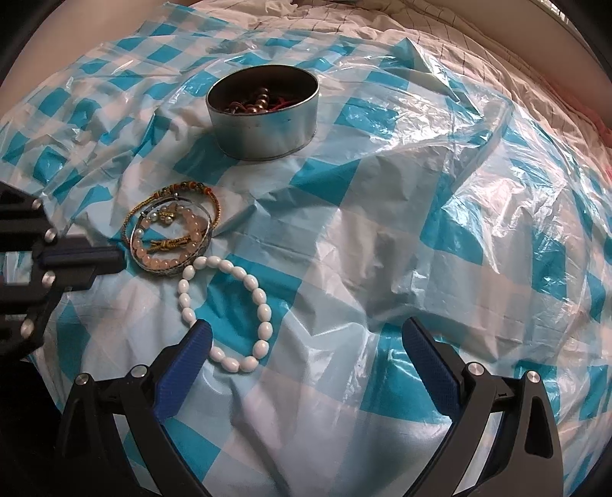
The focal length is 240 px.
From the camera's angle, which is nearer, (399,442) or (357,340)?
(399,442)

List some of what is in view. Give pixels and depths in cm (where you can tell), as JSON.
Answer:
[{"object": "round metal tin", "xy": [264, 111]}, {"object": "crinkled blue-and-white checked plastic sheet", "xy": [382, 213], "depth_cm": 14.4}, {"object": "white oval-bead bracelet", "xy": [229, 310]}]

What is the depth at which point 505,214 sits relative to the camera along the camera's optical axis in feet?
0.455

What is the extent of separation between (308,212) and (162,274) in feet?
0.346

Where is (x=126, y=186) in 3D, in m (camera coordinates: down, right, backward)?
(-0.065, -0.168, -0.164)

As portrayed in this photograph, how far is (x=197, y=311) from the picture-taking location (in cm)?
12.5

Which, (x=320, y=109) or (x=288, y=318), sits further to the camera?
(x=320, y=109)

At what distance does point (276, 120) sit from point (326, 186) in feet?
0.204

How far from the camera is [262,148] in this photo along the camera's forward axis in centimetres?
16.9

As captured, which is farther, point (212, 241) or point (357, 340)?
point (212, 241)

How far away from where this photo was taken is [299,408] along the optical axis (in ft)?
0.308

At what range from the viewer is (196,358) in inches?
3.45

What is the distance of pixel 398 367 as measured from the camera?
4.30 inches

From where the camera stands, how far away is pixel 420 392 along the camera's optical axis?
3.83 inches

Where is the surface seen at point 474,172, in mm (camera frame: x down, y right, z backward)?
(-73, 146, -158)

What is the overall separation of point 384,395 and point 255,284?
3.62 inches

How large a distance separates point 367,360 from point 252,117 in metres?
0.170

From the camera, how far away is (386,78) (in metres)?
0.237
